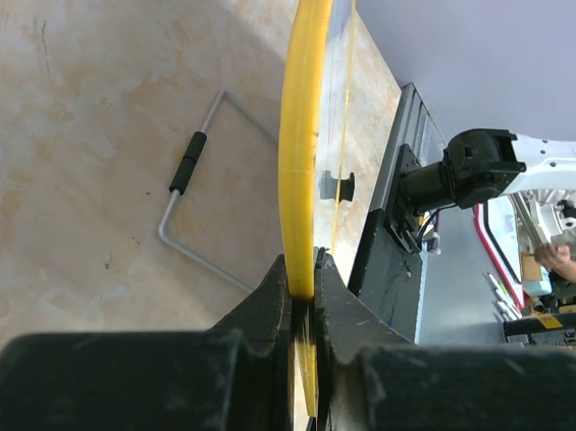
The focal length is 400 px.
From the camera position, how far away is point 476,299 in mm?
710

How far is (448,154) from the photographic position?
497 millimetres

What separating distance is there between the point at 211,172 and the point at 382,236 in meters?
0.261

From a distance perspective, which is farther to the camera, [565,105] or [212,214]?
[565,105]

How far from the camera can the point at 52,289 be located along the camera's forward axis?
196 millimetres

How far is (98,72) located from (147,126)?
42mm

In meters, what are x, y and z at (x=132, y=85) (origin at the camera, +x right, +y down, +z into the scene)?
(-0.103, -0.087, 0.266)

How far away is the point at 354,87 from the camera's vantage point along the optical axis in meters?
0.560

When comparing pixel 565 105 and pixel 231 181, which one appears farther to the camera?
pixel 565 105

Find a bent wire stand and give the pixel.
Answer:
(190,160)

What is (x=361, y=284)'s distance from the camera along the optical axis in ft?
1.371

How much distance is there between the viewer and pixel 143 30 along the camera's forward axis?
0.288 metres

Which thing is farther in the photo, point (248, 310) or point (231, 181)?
point (231, 181)

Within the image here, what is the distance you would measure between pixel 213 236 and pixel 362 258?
0.702 feet

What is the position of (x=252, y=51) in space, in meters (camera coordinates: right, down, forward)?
(-0.035, -0.160, 0.386)

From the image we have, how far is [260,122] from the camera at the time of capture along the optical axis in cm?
36.0

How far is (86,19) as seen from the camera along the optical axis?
253 mm

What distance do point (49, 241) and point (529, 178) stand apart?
49.5 cm
